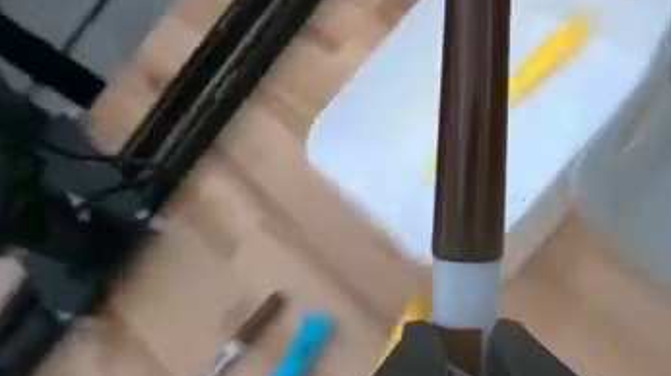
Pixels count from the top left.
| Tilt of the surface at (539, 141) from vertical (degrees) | 88 |
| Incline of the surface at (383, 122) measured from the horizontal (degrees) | 87 |
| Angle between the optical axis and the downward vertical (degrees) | 40 |
